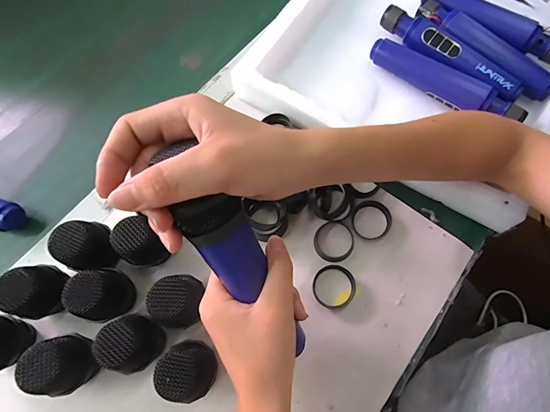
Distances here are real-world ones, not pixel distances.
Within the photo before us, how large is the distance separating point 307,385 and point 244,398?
10.4cm

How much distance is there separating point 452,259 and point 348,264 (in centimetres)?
11.4

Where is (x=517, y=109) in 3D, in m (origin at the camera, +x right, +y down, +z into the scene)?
(0.272, -0.108, 0.346)

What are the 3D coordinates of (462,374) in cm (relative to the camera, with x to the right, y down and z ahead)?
(23.1, 20.8, 38.7)

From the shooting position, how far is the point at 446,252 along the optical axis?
0.347m

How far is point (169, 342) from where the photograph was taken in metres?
0.343

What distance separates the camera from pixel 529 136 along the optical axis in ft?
0.955

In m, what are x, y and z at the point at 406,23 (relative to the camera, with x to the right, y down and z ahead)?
(0.166, -0.229, 0.402)

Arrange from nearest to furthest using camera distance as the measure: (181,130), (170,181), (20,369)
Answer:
(170,181)
(181,130)
(20,369)

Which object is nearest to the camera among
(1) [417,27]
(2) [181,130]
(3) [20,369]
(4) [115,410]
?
(2) [181,130]

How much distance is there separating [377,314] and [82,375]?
276mm

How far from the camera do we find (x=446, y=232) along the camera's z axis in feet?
1.146

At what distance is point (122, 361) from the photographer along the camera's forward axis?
0.956 ft

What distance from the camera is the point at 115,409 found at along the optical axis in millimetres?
322

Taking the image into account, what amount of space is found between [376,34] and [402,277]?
0.312 meters

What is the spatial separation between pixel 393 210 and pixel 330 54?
0.214 meters

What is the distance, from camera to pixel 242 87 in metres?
0.399

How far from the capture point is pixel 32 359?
0.286 m

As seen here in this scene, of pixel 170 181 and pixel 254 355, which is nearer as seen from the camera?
pixel 170 181

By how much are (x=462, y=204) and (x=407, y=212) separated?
58 mm

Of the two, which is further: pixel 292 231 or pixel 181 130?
pixel 292 231

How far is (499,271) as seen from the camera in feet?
1.932

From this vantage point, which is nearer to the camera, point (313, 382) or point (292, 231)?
point (313, 382)
